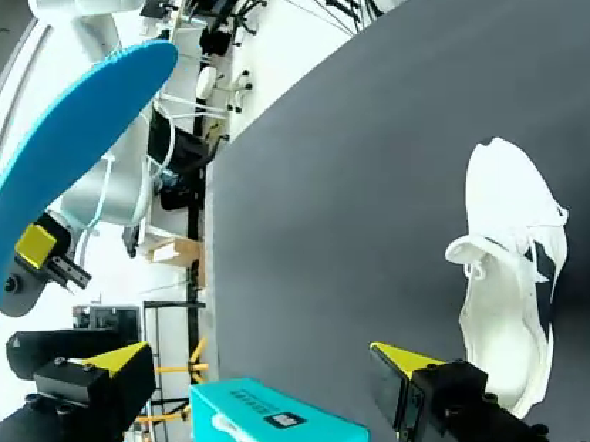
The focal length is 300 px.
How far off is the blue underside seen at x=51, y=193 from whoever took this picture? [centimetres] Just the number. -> 13.9
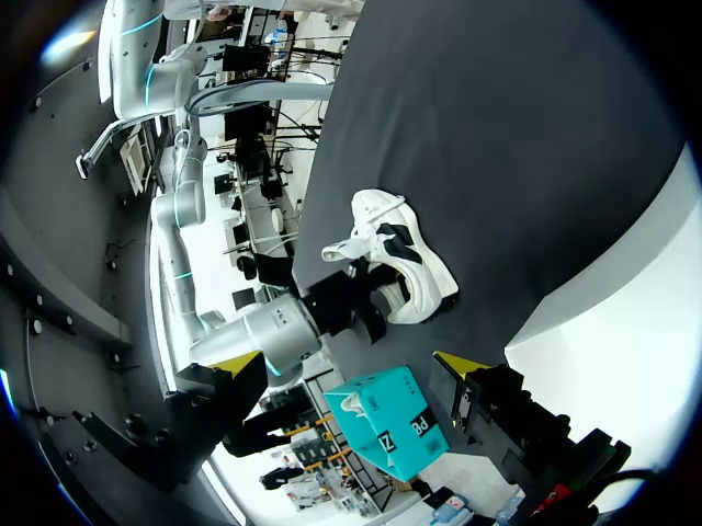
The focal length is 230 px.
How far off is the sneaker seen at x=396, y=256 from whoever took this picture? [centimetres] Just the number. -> 36.4
